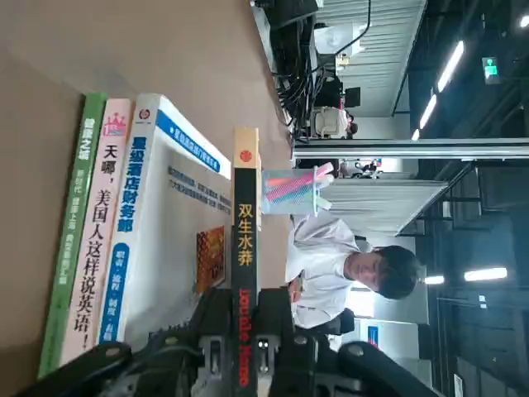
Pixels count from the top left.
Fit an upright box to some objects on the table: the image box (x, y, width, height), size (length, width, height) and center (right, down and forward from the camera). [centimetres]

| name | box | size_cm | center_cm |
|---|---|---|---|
| pink book | [60, 98, 73, 268] | [13.3, 0.3, 2.8] | [-9.2, 1.2, 16.3] |

